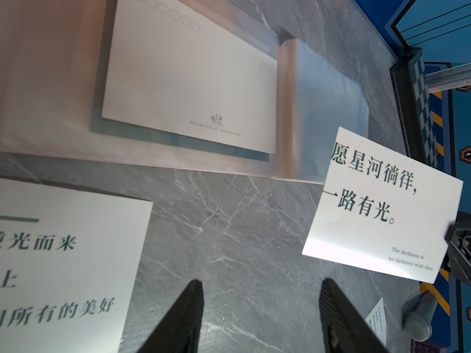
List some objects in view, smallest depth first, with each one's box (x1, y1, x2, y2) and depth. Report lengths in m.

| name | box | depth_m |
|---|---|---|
| gray microphone | [404, 292, 437, 342] | 0.493 |
| dark checkered box | [408, 53, 438, 168] | 0.559 |

